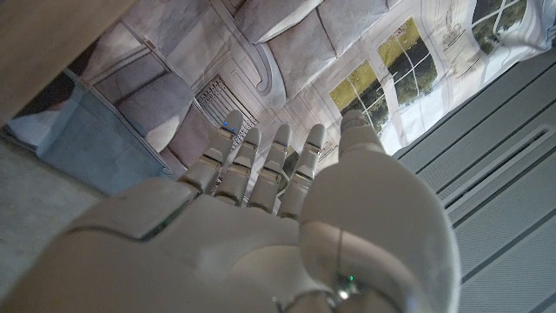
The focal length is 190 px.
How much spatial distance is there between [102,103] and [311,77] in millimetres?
572

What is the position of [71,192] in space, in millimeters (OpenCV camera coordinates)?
(-601, 77, 553)

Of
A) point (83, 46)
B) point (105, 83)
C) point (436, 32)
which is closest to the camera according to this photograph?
point (83, 46)

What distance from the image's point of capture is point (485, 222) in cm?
109.7

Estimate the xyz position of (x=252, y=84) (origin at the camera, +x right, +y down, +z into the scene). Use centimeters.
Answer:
(-8.6, -21.4, 56.8)

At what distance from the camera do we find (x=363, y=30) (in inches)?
23.00

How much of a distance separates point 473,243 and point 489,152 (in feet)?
1.857

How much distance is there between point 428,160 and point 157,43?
5.278 ft

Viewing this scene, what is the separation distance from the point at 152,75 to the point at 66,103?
214mm

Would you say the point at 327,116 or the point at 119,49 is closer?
the point at 119,49

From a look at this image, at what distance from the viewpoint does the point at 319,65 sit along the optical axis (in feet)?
1.957

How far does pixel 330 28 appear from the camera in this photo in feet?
1.832

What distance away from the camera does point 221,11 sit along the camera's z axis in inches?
18.64

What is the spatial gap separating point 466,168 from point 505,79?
0.605 m

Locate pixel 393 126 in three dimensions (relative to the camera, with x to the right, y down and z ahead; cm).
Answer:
(42.8, -13.1, 74.1)

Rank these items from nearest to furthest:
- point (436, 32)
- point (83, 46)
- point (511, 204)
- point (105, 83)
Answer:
point (83, 46)
point (105, 83)
point (436, 32)
point (511, 204)

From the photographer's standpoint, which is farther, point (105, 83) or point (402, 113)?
point (402, 113)

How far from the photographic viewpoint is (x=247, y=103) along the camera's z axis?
0.590m

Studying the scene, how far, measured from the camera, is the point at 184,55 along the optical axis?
50.7cm

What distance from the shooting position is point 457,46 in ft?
2.173

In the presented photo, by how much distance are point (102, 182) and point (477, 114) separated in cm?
203.6

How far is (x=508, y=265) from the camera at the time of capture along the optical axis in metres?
0.975

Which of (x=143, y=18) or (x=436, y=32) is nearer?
(x=143, y=18)
